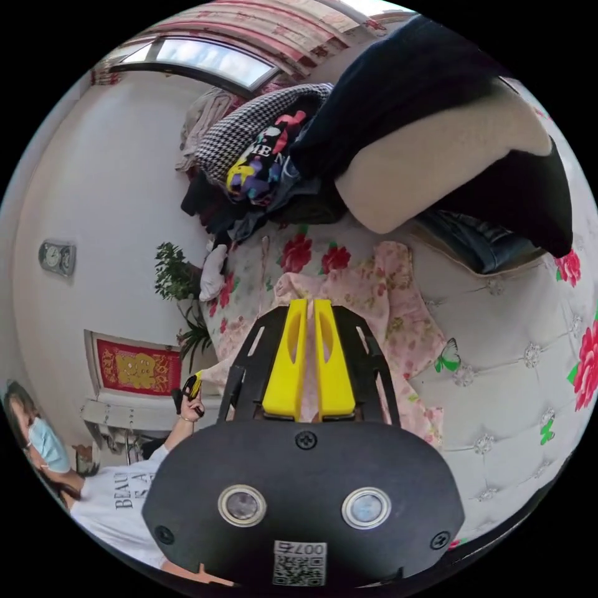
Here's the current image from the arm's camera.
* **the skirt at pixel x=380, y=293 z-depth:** 35.4 cm
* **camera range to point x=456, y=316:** 23.7 cm
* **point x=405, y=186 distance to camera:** 19.8 cm
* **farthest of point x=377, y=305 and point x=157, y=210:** Point x=157, y=210
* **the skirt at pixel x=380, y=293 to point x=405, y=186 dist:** 21.8 cm
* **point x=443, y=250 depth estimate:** 26.9 cm
